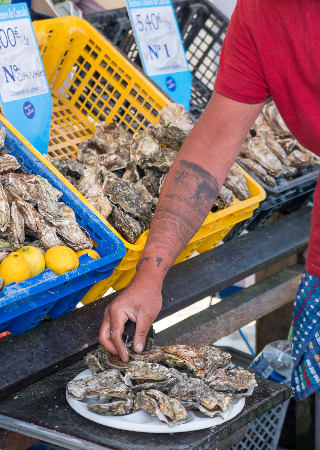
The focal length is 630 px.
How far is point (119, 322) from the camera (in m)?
1.017
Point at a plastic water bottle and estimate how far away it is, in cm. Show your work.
Location: (274, 363)
Opposite edges: (260, 377), (290, 343)
Apparent span = sqrt((290 - 260)^2 + (377 - 343)^2) = 45 px
Real span: about 11.2 cm
Distance from the camera = focal length * real span / apparent span = 630 * 11.2 / 45 = 156.8 cm
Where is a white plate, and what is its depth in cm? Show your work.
Location: (146, 419)
Opposite edges: (71, 407), (235, 415)
Apparent span = sqrt((235 - 71)^2 + (415 - 407)^2) = 164 px
Real span: about 25.4 cm
Distance from the camera = focal length * real span / apparent span = 630 * 25.4 / 164 = 97.6 cm
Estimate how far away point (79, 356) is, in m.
1.139
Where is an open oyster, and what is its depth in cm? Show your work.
Location: (200, 394)
Opposite edges: (173, 386), (232, 404)
Apparent span = sqrt((232 - 173)^2 + (404 - 386)^2) = 62 px
Real span: about 9.8 cm
Distance from the camera = focal length * real span / apparent span = 630 * 9.8 / 62 = 99.6 cm
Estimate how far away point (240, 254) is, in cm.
146.2
